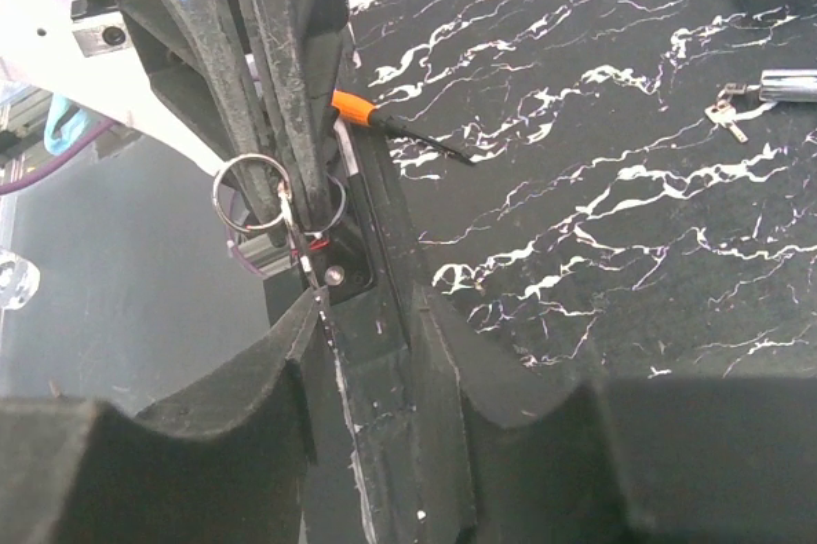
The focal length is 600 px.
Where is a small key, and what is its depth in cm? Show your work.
Location: (719, 113)
Endpoints: (714, 104), (747, 138)
Size in the image = sqrt((747 - 714)^2 + (138 - 104)^2) = 47 px
Physical size: about 3.6 cm
Distance = focal length * physical size / size in the image = 600 * 3.6 / 47 = 46.0 cm
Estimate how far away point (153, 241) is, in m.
0.684
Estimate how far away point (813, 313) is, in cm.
38.4
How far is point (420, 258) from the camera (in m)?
0.527
